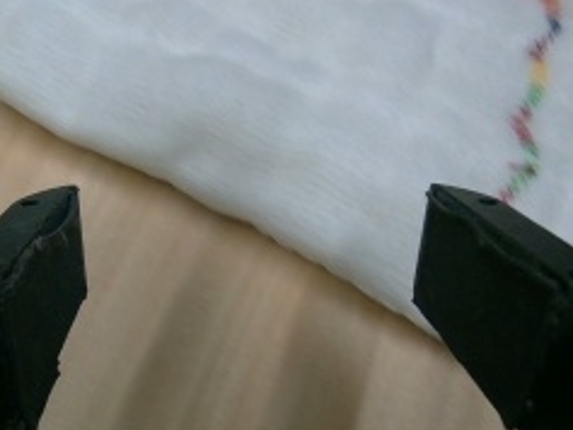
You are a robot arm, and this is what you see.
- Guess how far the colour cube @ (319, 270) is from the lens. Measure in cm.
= No colour cube visible.
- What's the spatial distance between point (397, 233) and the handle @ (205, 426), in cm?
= No handle in view.
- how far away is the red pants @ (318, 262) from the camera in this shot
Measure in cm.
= Not found.
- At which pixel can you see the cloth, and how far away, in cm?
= (213, 78), 15.9 cm
